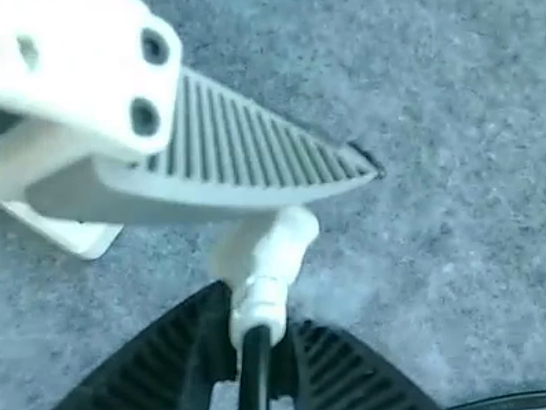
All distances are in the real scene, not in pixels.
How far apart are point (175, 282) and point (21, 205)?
5.7cm

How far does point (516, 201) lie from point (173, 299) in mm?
122

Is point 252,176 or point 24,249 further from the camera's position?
point 24,249

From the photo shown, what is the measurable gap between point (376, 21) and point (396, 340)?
11.6cm

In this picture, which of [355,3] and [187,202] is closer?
[187,202]

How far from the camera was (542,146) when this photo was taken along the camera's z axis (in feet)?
0.718

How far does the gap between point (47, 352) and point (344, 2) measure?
0.160m

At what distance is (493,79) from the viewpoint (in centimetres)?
22.4

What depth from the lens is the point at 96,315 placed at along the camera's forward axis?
204 millimetres

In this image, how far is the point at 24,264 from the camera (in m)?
0.207

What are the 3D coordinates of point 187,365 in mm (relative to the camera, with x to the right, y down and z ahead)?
(-14, 26, 103)

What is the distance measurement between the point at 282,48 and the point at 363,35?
0.101 ft

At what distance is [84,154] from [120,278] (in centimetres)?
10.6

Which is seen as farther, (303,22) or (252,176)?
(303,22)

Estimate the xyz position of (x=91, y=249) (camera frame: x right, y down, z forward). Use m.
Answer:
(-0.059, 0.015, 0.207)

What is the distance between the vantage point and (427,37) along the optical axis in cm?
22.8

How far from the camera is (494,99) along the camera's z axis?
0.223m

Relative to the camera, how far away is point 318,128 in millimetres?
218

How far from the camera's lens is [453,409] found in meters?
0.196

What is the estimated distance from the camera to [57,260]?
0.208 metres

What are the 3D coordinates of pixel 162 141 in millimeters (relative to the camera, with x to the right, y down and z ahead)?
(-20, -12, 115)
